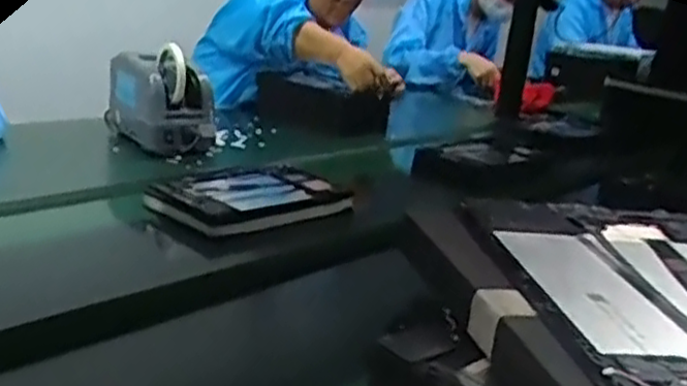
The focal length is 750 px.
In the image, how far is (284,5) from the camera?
4.981 ft

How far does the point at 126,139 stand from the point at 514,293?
3.289ft

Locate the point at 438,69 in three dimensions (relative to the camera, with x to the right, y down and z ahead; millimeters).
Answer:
(275, -358, 2184)

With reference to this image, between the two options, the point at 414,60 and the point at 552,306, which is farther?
the point at 414,60

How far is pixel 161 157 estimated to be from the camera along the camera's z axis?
118.9 cm

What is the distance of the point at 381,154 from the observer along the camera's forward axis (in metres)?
1.511

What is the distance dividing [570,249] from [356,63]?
1132 mm

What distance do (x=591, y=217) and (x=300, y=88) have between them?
1.241 m

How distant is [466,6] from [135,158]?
4.946ft

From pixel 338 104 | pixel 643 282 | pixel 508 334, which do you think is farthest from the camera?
pixel 338 104

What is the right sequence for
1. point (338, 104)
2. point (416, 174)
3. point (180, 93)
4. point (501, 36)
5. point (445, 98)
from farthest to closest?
1. point (501, 36)
2. point (445, 98)
3. point (338, 104)
4. point (416, 174)
5. point (180, 93)

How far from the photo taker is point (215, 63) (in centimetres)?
167.4

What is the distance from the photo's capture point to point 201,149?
1.224m

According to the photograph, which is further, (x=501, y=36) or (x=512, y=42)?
(x=501, y=36)

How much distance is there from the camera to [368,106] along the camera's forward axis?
4.994ft

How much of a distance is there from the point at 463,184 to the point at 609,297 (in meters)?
0.986

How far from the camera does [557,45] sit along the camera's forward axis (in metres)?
2.582

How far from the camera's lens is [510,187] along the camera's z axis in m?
1.229

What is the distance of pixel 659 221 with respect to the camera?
436mm

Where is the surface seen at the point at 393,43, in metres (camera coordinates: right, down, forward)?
(0.152, -0.459, 2.318)

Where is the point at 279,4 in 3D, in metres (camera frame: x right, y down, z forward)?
(-0.128, -0.377, 1.506)

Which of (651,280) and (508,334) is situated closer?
(508,334)

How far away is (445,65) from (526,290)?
6.200ft
